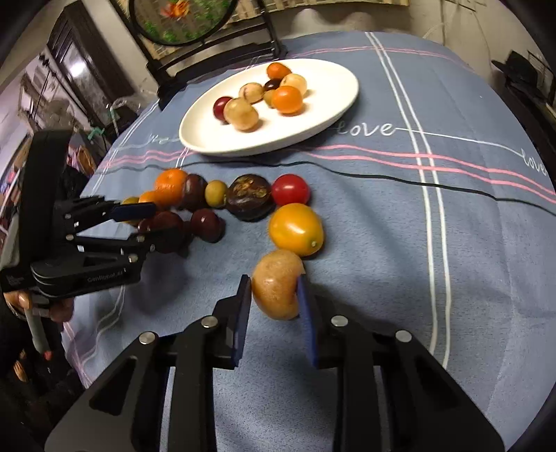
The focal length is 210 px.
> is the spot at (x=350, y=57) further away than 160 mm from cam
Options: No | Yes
Yes
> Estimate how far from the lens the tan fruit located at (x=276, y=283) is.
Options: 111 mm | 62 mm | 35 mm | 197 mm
111 mm
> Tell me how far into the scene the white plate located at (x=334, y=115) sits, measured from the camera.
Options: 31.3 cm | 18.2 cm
18.2 cm
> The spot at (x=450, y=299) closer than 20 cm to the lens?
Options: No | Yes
Yes
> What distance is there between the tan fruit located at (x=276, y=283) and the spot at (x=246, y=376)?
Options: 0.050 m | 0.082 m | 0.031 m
0.082 m
